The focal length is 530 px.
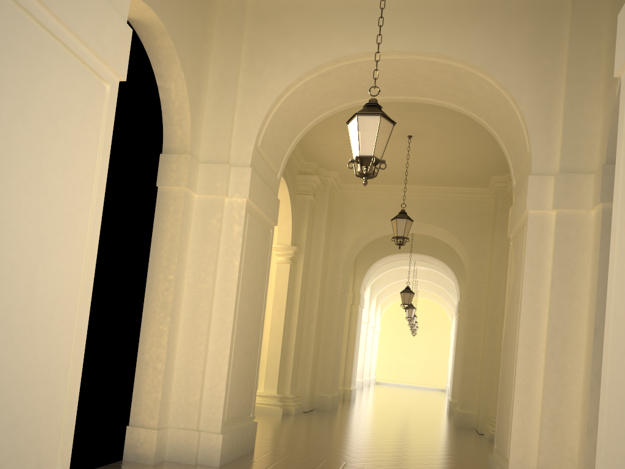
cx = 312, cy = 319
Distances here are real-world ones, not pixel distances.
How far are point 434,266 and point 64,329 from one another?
22.2 metres

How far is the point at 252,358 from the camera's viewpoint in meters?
8.06

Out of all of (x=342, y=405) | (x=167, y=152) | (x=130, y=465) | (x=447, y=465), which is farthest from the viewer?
(x=342, y=405)

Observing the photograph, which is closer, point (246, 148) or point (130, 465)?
point (130, 465)

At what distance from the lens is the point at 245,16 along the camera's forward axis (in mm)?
7416

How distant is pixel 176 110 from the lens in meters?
6.94

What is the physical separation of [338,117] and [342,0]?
13.5 feet

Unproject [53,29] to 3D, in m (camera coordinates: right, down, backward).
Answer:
(-1.67, -1.87, -3.46)

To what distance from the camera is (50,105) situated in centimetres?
349

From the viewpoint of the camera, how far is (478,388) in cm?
1453

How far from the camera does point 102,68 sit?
3976 mm

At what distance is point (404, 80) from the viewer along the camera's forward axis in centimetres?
771

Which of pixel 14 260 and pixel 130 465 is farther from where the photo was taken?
pixel 130 465

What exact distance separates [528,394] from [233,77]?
5.63 m

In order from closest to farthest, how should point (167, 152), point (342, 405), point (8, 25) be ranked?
point (8, 25) → point (167, 152) → point (342, 405)

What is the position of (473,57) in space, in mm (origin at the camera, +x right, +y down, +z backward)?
(2042, -3314, -6761)

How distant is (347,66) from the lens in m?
7.36

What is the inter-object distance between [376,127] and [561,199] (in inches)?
102

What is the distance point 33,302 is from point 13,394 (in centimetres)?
60

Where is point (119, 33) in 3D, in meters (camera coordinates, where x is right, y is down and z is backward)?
(-1.48, -2.18, -4.08)

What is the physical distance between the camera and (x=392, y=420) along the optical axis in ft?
47.9

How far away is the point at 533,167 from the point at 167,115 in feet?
15.4

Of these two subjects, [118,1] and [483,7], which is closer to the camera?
[118,1]
